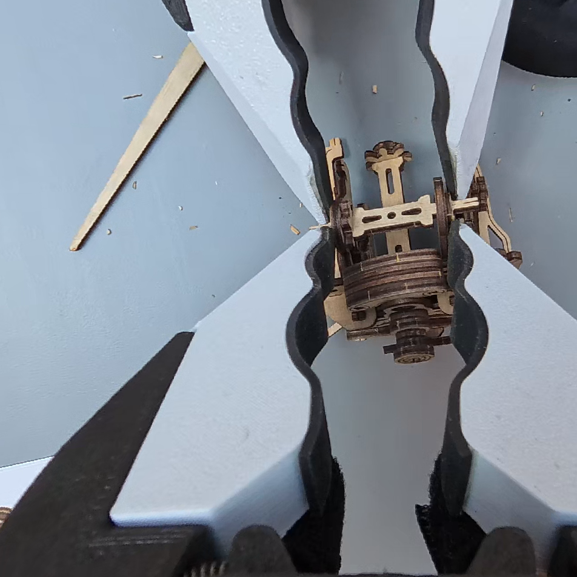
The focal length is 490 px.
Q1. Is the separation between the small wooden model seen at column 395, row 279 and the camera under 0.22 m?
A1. yep

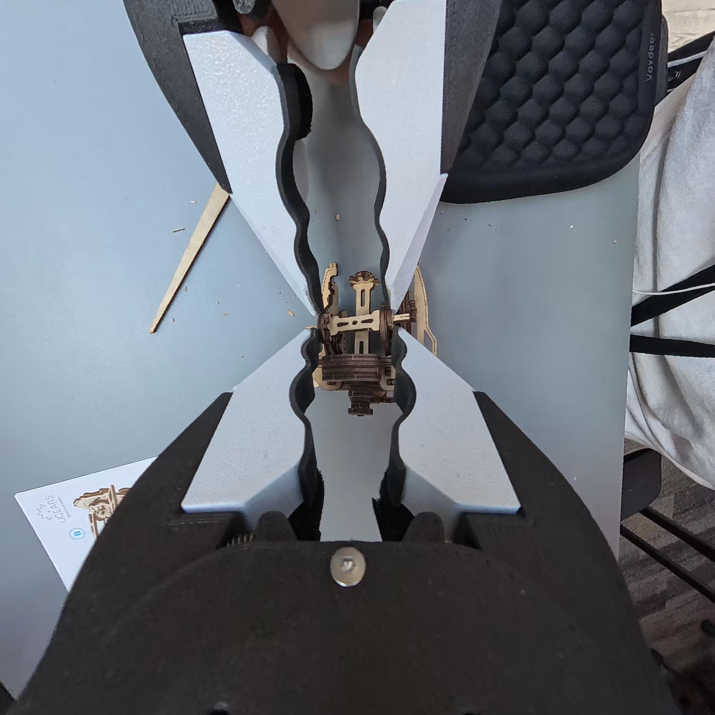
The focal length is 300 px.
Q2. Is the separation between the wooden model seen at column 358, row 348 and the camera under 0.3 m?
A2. yep

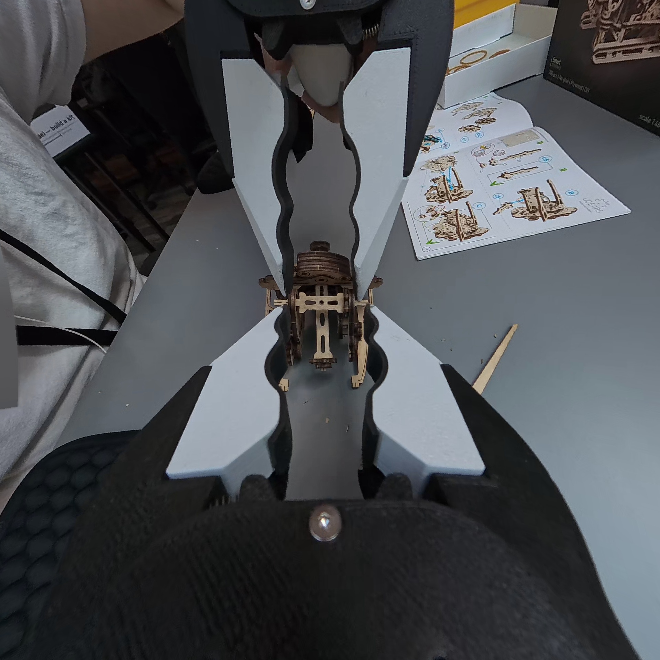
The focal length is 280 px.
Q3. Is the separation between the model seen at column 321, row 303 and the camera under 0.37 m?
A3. yep

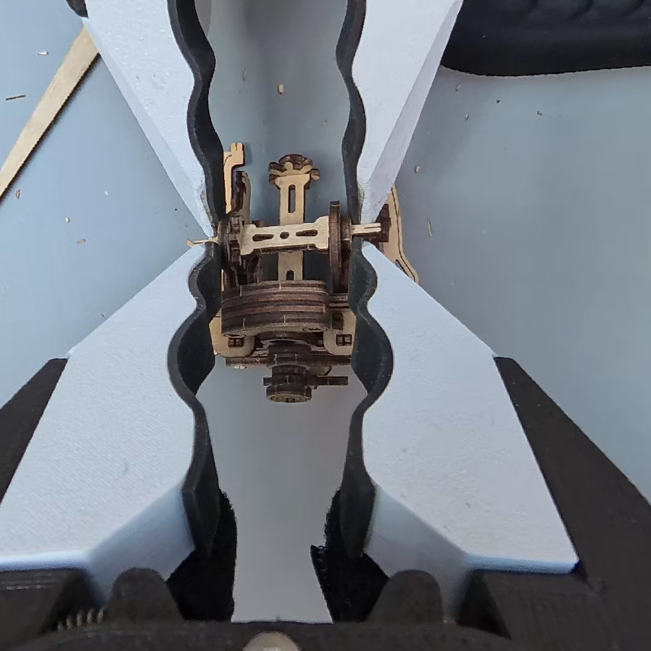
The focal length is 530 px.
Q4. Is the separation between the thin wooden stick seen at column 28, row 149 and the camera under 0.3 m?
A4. yep

